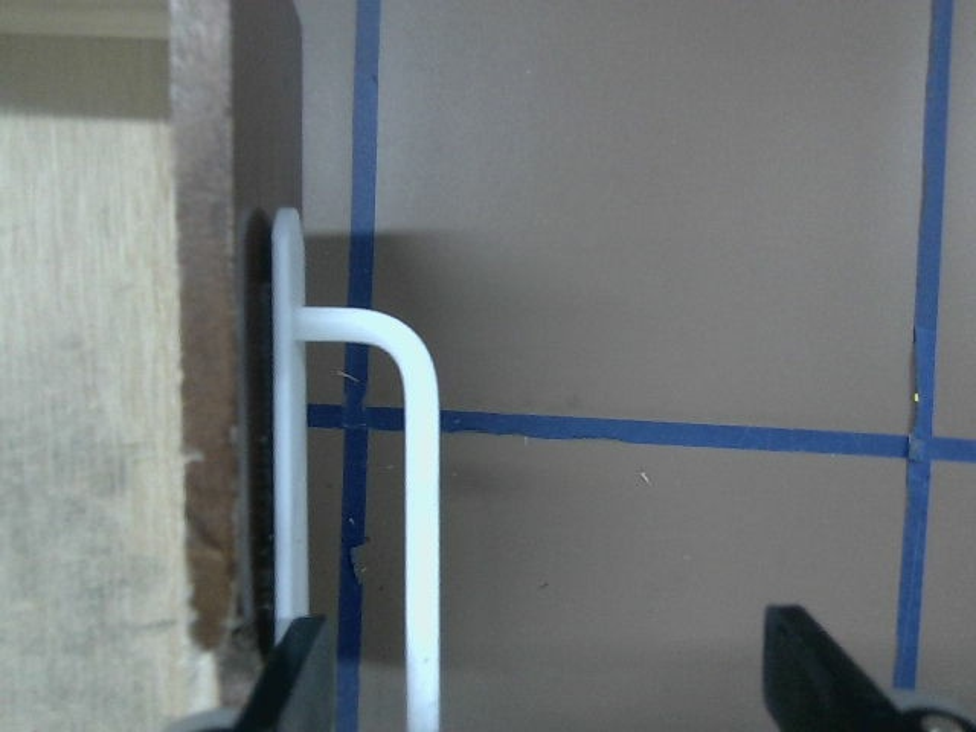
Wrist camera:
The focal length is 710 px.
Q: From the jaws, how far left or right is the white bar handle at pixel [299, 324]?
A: For the white bar handle at pixel [299, 324]: 5.3 cm to the left.
